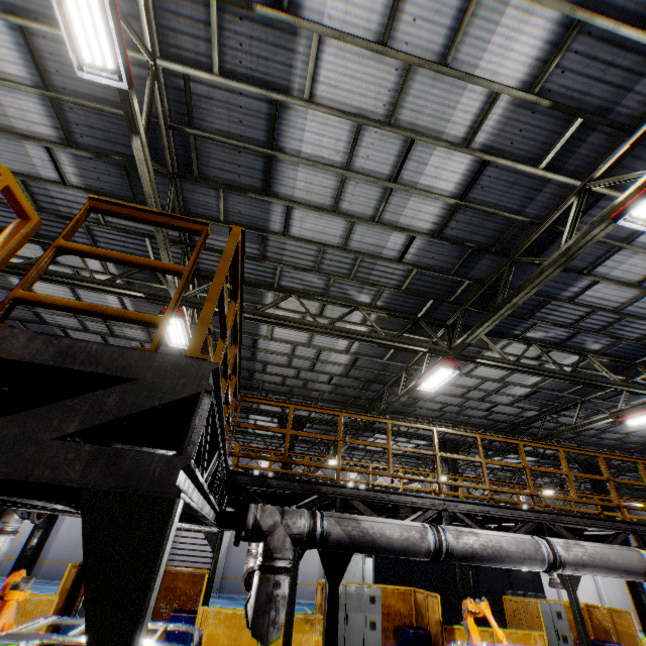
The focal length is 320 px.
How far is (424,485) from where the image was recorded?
29.5 meters

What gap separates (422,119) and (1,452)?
6.38 meters

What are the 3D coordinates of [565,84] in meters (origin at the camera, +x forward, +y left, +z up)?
(4.81, -3.61, 3.55)

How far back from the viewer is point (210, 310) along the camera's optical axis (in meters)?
2.36

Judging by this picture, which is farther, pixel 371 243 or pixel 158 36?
pixel 371 243

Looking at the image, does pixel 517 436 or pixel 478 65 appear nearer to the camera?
pixel 478 65

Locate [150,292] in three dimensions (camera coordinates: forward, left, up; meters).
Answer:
(8.09, 4.31, 0.77)

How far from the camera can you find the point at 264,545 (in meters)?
4.57

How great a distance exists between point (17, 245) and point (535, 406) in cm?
1726

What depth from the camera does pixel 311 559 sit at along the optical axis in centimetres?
2458

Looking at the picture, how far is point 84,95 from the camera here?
215 inches

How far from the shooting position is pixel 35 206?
7398 mm

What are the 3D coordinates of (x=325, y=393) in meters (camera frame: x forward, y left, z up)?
(14.88, -0.12, -3.23)

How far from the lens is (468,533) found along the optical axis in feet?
17.2

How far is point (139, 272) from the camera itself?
8508 mm

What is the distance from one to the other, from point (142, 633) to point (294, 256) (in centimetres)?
735

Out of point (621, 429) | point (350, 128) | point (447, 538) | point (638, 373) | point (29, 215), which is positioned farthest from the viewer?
point (621, 429)

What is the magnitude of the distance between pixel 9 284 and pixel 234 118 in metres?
9.67

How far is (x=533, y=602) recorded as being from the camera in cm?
1216

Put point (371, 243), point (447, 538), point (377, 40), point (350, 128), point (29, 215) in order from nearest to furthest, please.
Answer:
point (29, 215)
point (377, 40)
point (447, 538)
point (350, 128)
point (371, 243)

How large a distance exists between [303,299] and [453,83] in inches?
229

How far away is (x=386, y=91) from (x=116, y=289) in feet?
23.7
